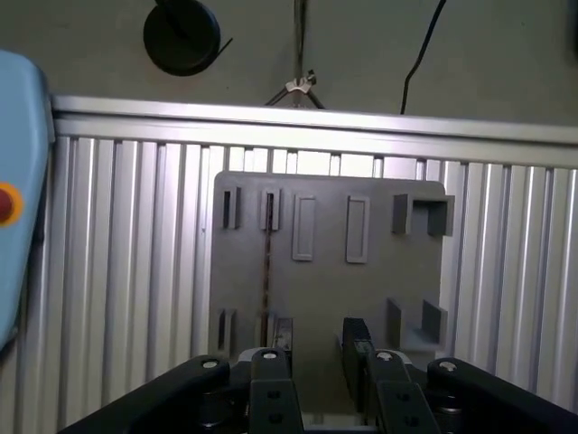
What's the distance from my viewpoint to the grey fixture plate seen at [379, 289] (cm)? roughly 32.0 cm
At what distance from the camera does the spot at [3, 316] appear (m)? roughly 0.294 m
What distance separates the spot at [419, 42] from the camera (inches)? roughly 43.4 in
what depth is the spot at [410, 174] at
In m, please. roughly 0.325 m
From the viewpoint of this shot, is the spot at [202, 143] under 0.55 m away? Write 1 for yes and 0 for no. 1
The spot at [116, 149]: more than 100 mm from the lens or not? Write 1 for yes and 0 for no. 1
